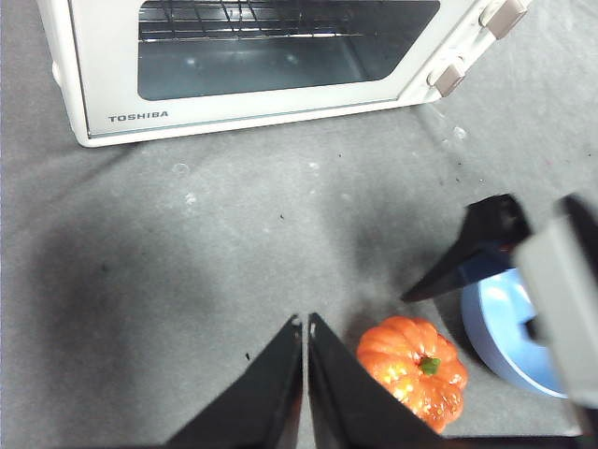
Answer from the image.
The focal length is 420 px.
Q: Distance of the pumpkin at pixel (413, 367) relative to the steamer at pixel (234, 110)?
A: 24.1 cm.
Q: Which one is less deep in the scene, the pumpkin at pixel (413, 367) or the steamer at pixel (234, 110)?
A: The pumpkin.
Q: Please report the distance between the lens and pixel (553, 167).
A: 54.2 cm.
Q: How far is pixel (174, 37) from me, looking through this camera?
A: 38.8 cm.
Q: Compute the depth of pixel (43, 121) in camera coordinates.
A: 34.1 cm.
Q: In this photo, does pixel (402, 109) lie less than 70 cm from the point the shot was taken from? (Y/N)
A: Y.
